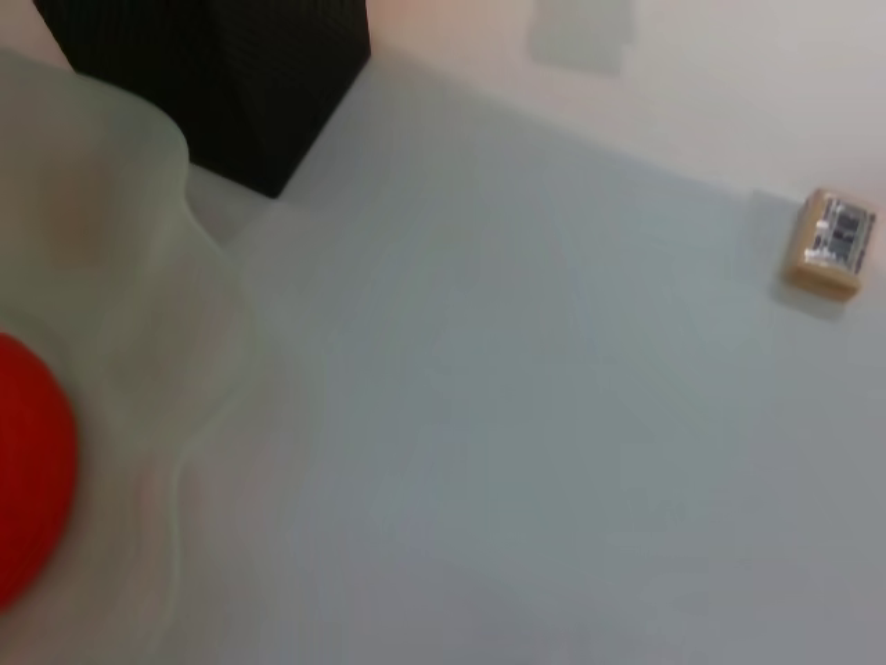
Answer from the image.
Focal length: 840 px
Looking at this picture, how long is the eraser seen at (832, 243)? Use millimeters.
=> 35
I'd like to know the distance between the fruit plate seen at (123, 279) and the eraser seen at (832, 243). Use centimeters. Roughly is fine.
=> 23
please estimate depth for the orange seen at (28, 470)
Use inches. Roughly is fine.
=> 9
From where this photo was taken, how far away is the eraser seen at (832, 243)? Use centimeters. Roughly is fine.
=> 28
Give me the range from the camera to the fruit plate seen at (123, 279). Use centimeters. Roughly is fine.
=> 27
